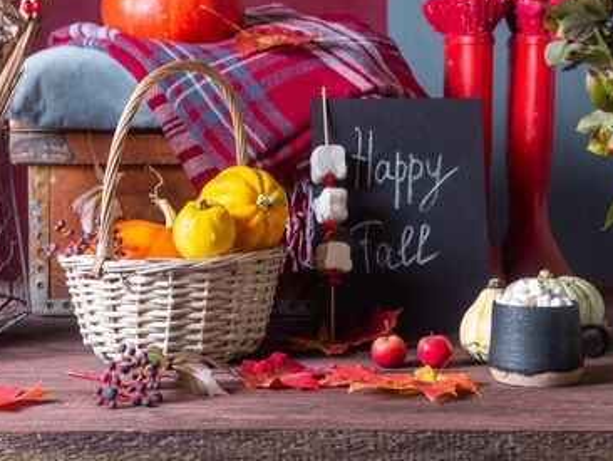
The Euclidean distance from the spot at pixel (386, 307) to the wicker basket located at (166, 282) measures 0.29m.
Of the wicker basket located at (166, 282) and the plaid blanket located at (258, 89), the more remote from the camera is the plaid blanket.
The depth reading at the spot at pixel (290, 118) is 2.11m.
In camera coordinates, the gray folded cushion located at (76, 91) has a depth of 2.13m.
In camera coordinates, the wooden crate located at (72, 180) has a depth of 2.13m.
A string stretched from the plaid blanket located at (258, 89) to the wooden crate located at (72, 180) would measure 0.24m.
